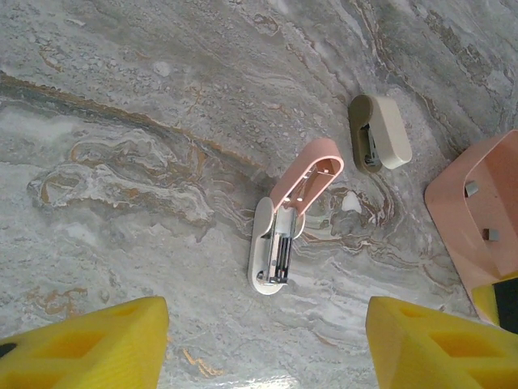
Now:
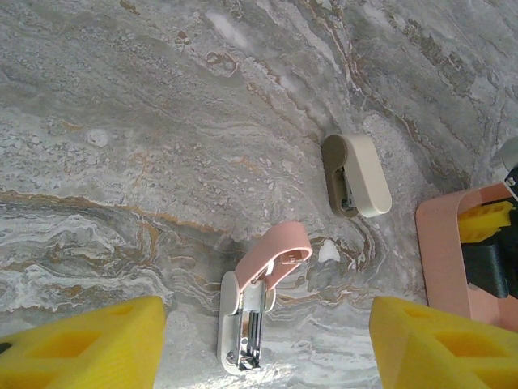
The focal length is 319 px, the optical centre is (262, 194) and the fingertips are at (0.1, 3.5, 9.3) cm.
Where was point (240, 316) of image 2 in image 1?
[272, 239]
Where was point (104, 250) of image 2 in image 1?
[159, 163]
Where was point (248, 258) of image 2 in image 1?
[284, 177]
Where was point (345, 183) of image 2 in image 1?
[369, 139]
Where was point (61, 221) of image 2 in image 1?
[127, 132]
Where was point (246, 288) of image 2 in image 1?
[279, 210]
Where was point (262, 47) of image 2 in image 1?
[301, 15]
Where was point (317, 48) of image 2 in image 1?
[348, 23]
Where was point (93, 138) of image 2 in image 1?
[158, 68]
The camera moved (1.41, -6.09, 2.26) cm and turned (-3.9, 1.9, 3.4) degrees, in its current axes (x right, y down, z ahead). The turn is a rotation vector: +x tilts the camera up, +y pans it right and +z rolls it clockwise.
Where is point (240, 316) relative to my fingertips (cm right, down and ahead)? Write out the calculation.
In image 1: (272, 239)
Lens distortion: small
Without the rotation = (272, 239) rotated by (3.9, -1.9, -3.4) degrees = (263, 217)
Parallax in y = 217 - 316 = -99 px
Pixels from centre = 217 - 194 = 23 px
Depth = (focal length * move down - pixels from centre * move ahead) / parallax = (319 * (-6.09) - 23 * 2.26) / (-99) = (-1942.71 - 51.98) / (-99) = -1994.69 / (-99) = 20.1 cm
Right of the camera = (x - centre x) * depth / focal length = (240 - 262) * 20.1 / 319 = -1.4 cm
Down from the camera = (y - centre y) * depth / focal length = (316 - 194) * 20.1 / 319 = 7.7 cm
Offset = (right, down, depth) - fingertips = (-1.4, 7.7, 20.1) - (0.1, 3.5, 9.3) = (-1.5, 4.2, 10.8) cm
Between the fingers? no
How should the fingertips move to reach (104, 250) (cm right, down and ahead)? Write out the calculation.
In image 1: (159, 163)
Lens distortion: small
Without the rotation = (159, 163) rotated by (3.9, -1.9, -3.4) degrees = (144, 147)
Parallax in y = 147 - 250 = -103 px
Pixels from centre = 147 - 194 = -47 px
Depth = (focal length * move down - pixels from centre * move ahead) / parallax = (319 * (-6.09) - (-47) * 2.26) / (-103) = (-1942.71 - (-106.22)) / (-103) = -1836.49 / (-103) = 17.8 cm
Right of the camera = (x - centre x) * depth / focal length = (104 - 262) * 17.8 / 319 = -8.8 cm
Down from the camera = (y - centre y) * depth / focal length = (250 - 194) * 17.8 / 319 = 3.1 cm
Offset = (right, down, depth) - fingertips = (-8.8, 3.1, 17.8) - (0.1, 3.5, 9.3) = (-8.9, -0.4, 8.5) cm
Between the fingers? no
